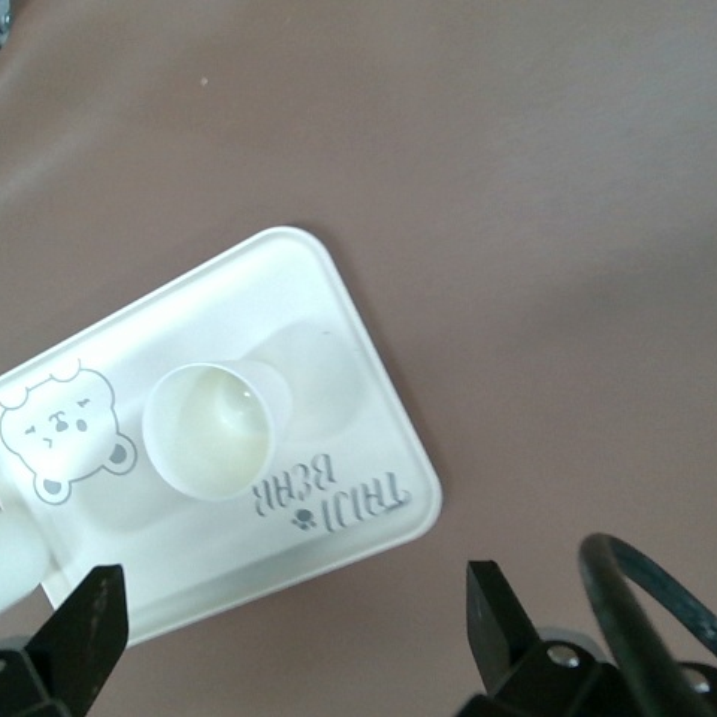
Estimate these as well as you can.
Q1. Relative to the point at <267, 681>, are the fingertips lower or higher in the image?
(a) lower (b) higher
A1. (b) higher

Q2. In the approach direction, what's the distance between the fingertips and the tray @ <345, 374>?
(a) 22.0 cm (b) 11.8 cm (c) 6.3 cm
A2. (a) 22.0 cm

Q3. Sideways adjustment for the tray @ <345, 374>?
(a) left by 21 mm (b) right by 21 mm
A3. (b) right by 21 mm

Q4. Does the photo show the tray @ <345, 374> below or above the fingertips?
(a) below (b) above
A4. (b) above

